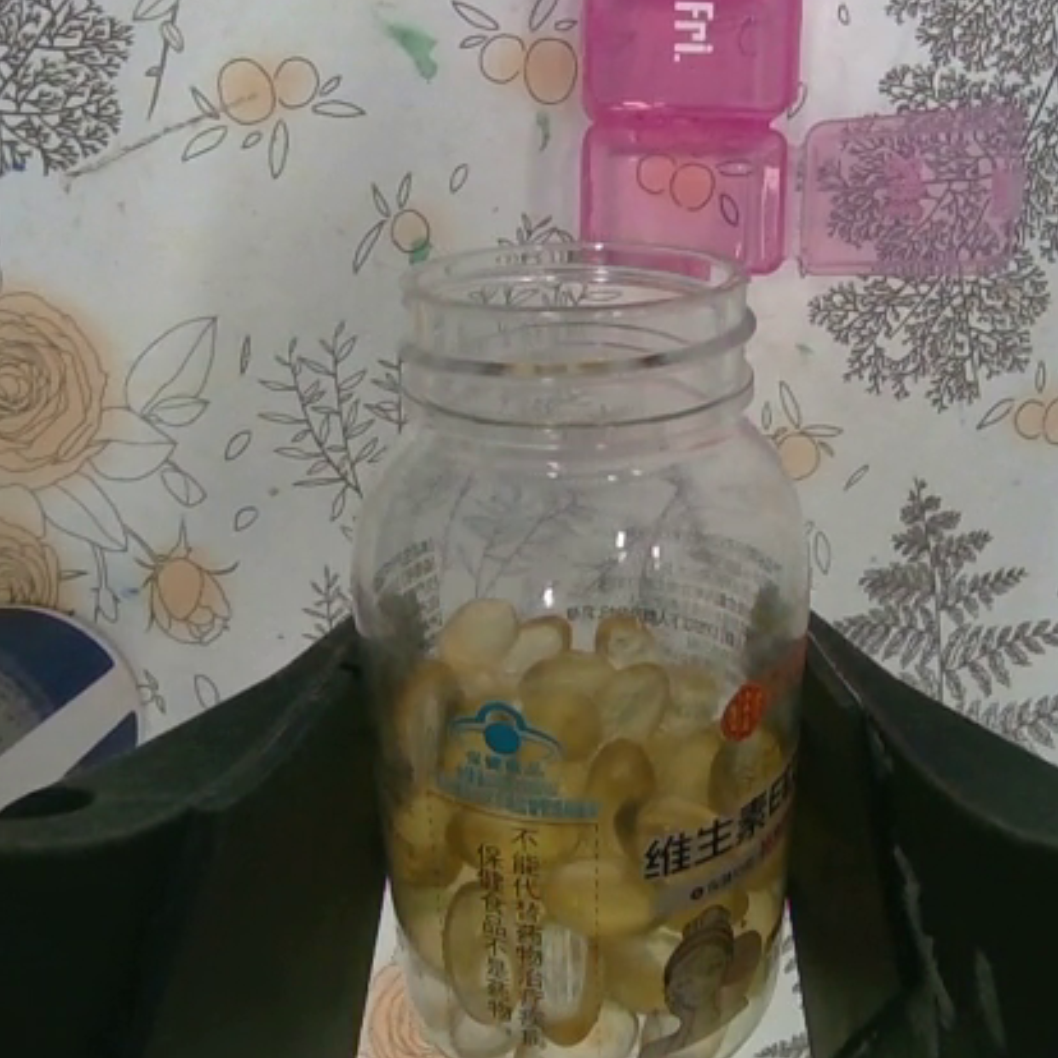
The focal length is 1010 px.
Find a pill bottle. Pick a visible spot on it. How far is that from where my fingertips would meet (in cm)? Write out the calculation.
Where the fingertips would meet: at (589, 616), depth ≈ 14.9 cm
Pill bottle: at (583, 550), depth ≈ 9.4 cm
Forward = object depth − fingertip depth = 9.4 − 14.9 = -5.5 cm
Right of the fingertips ≈ 0.0 cm
Down from the fingertips ≈ -1.3 cm
Distance = √(forward² + right² + down²) = √((-5.5)² + 0.0² + (-1.3)²) = 5.7 cm
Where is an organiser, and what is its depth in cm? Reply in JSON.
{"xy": [913, 195], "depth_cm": 21.0}
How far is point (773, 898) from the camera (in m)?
0.116
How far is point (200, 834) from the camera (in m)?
0.070
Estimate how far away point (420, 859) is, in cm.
10.9
